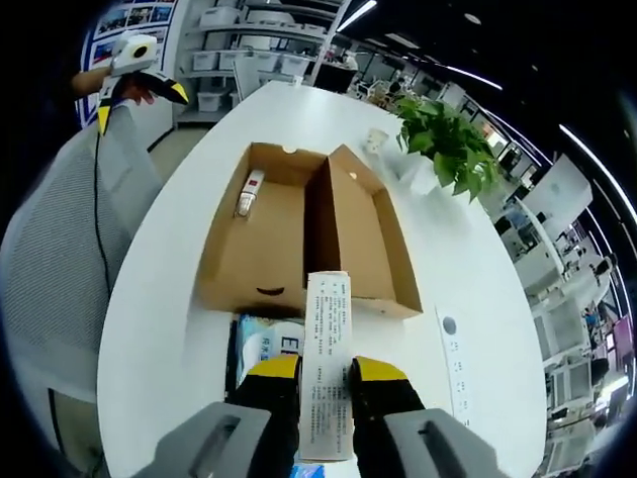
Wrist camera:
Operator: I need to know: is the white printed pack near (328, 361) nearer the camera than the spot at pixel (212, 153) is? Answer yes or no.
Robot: yes
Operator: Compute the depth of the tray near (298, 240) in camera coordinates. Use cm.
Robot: approximately 35.9 centimetres
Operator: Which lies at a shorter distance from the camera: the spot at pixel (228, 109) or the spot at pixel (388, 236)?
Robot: the spot at pixel (388, 236)
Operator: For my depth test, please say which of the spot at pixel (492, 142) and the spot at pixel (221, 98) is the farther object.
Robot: the spot at pixel (492, 142)
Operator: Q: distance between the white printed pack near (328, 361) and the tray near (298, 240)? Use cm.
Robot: approximately 27.0 centimetres
